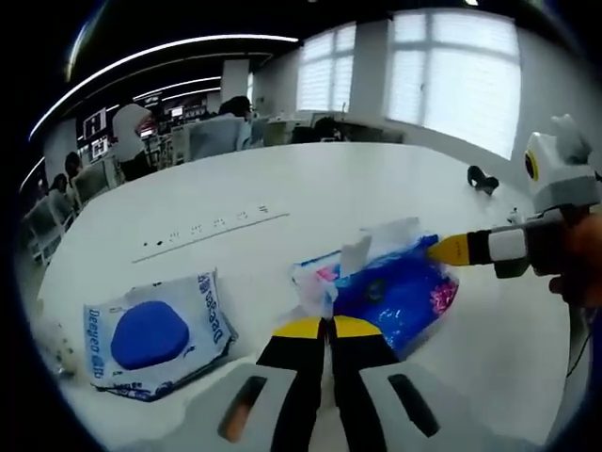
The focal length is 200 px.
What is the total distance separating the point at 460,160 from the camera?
1.649 meters

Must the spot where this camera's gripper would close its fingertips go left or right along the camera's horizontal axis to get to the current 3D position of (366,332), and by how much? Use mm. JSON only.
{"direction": "right", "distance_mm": 25}

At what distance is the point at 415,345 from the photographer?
0.156 metres

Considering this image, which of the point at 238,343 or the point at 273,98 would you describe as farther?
the point at 273,98

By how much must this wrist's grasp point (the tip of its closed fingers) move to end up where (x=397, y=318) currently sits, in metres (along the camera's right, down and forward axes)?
(0.056, 0.010, 0.000)

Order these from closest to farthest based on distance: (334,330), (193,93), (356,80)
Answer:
(334,330) < (356,80) < (193,93)

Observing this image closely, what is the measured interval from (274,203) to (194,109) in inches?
236.21

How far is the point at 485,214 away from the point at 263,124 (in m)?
1.994

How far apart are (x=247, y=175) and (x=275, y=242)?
0.309m

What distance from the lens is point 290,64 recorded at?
3.407m

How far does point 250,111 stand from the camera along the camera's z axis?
1.533 meters

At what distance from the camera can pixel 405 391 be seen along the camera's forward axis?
46 mm

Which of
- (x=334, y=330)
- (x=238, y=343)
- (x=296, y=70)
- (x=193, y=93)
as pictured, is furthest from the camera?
(x=193, y=93)

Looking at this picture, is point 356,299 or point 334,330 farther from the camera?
point 356,299

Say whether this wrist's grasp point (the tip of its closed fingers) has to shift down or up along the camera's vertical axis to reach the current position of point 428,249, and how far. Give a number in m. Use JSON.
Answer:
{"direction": "up", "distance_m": 0.035}

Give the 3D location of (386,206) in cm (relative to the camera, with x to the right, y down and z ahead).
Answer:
(13.2, -5.2, 38.9)

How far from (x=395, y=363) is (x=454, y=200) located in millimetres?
558

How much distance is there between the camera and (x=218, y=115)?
52.29 inches

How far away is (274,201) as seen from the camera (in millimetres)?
376

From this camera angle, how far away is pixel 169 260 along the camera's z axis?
0.222 m

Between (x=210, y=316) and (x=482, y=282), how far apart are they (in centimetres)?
35.0

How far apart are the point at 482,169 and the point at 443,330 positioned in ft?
7.012

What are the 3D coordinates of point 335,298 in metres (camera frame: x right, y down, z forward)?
(0.009, 0.041, 0.118)

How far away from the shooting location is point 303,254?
25.7 centimetres

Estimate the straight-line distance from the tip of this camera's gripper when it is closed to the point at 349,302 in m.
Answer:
0.022

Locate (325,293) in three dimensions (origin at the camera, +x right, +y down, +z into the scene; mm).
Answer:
(3, 39, 124)

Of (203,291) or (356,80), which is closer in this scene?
(203,291)
